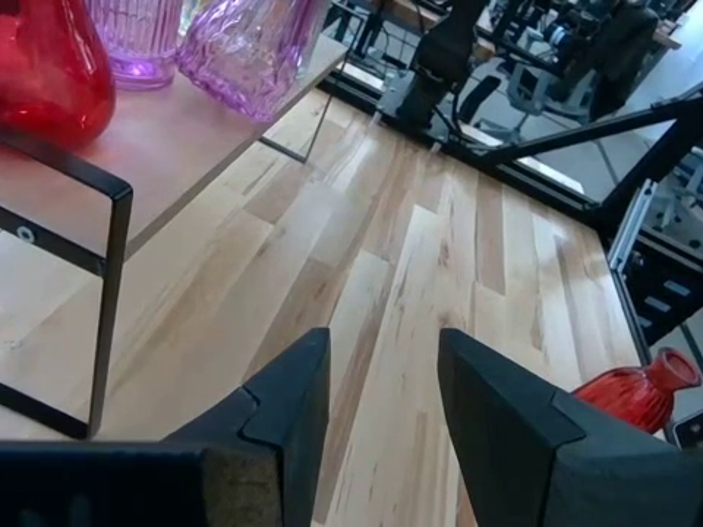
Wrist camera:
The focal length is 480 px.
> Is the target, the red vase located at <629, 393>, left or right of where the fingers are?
The red vase located at <629, 393>? right.
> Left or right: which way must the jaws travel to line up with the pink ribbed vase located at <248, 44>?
Going by the photo, left.
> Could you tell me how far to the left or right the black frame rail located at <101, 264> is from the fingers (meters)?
Maybe 0.109 meters to the left.
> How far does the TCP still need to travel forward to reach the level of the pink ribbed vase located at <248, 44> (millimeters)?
I'd say 189 millimeters.
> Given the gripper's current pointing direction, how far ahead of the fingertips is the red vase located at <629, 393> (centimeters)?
About 24.1 centimeters.
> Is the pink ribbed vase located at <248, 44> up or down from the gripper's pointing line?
The gripper should go up.
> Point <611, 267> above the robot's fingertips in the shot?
Yes.
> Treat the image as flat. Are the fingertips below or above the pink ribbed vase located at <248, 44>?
The fingertips appear below the pink ribbed vase located at <248, 44> in the image.
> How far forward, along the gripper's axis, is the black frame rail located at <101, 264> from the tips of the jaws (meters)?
0.082 meters.
